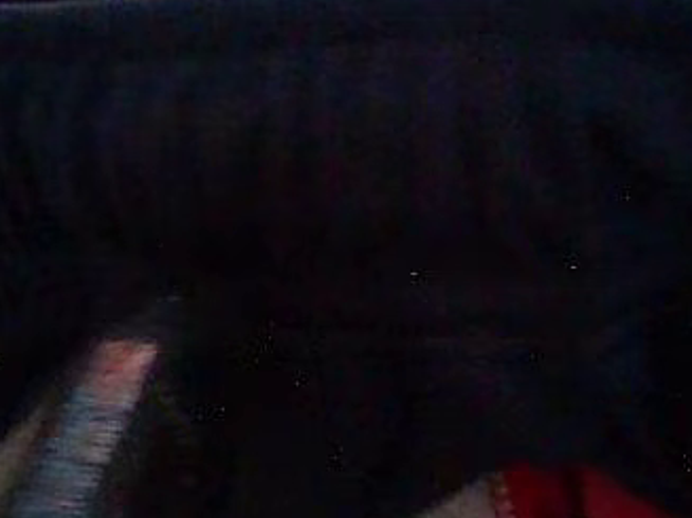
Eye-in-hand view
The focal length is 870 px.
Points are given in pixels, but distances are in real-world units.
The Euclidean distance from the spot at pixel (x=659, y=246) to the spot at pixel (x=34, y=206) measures 6.7 centimetres.
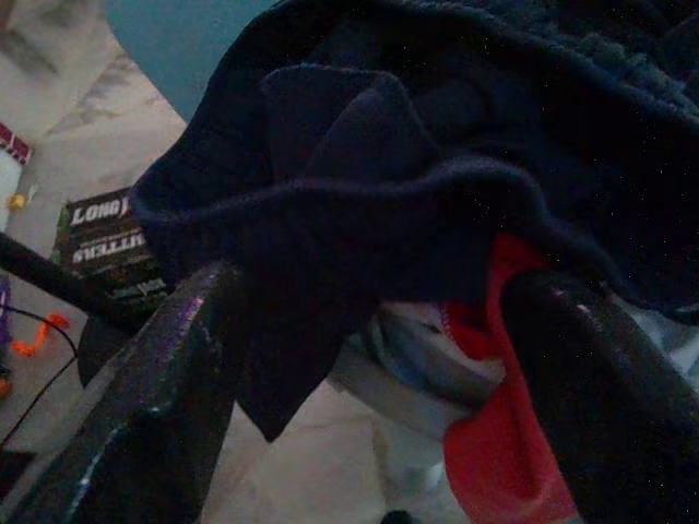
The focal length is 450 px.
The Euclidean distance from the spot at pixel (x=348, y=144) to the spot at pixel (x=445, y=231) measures 2.9 centimetres.
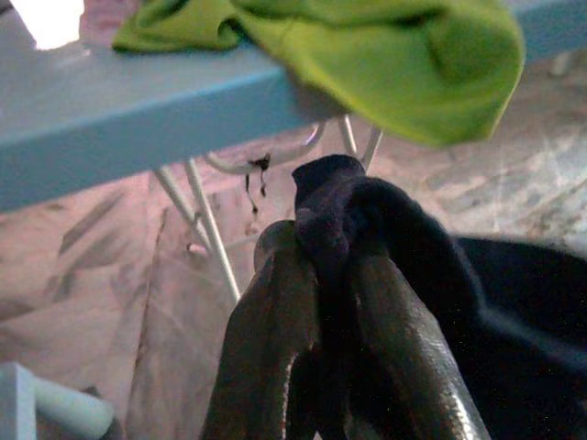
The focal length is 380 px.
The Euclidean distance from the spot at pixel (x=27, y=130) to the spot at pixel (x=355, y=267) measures 22.0 centimetres.
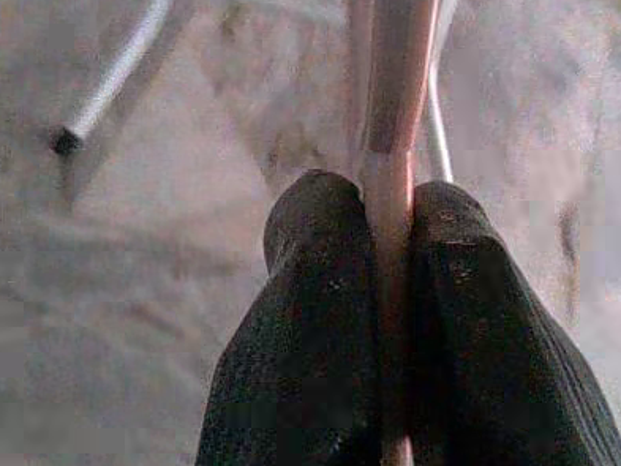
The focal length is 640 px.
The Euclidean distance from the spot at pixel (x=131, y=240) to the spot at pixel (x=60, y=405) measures 19.0 centimetres.
